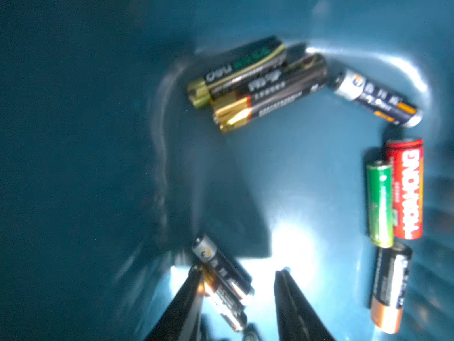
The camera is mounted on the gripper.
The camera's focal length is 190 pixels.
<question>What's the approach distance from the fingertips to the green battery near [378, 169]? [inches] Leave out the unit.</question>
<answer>0.8</answer>
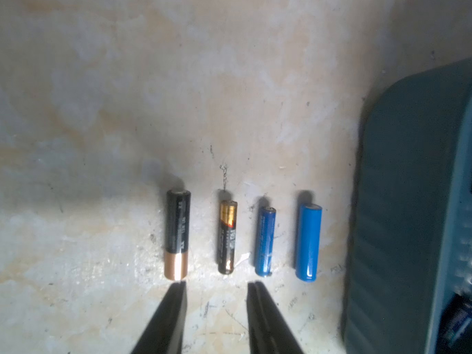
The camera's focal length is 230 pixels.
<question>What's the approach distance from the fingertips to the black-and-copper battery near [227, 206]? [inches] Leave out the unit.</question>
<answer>2.0</answer>
